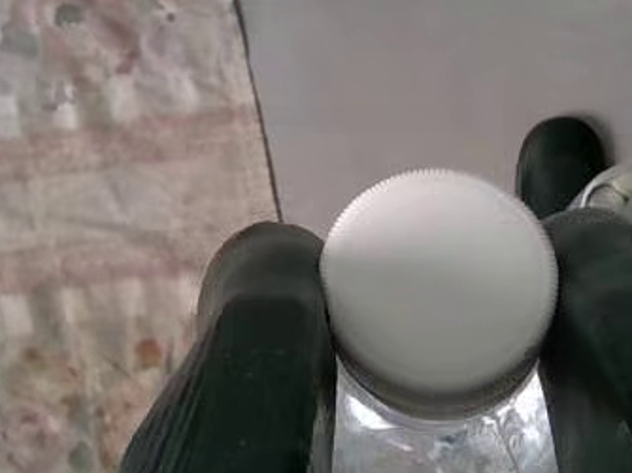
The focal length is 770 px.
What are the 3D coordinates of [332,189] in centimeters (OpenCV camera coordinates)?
(1.5, -4.0, 64.9)

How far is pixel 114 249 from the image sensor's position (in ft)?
2.276

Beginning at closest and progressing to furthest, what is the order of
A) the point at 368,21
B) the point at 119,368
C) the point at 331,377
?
the point at 331,377 < the point at 368,21 < the point at 119,368

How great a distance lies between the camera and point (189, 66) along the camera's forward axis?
654mm

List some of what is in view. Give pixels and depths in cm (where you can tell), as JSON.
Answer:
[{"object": "clear white-capped bottle", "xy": [440, 340]}, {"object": "patterned rug", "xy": [16, 319], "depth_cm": 72.0}]

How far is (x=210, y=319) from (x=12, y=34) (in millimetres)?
675

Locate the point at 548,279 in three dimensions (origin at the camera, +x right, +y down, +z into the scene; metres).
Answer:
(0.025, 0.005, 0.082)

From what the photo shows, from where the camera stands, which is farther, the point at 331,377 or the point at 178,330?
the point at 178,330

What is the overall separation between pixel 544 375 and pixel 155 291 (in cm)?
62.8

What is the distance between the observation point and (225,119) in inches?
25.83

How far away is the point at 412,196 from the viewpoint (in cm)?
8.7

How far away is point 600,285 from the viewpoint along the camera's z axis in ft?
0.252

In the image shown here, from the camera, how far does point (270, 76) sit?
2.107 feet

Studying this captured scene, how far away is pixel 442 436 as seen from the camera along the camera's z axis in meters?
0.098

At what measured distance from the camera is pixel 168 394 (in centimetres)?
6.8

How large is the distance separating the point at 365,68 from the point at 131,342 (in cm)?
32.0

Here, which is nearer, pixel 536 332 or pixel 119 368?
pixel 536 332

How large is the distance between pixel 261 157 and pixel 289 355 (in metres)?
0.595
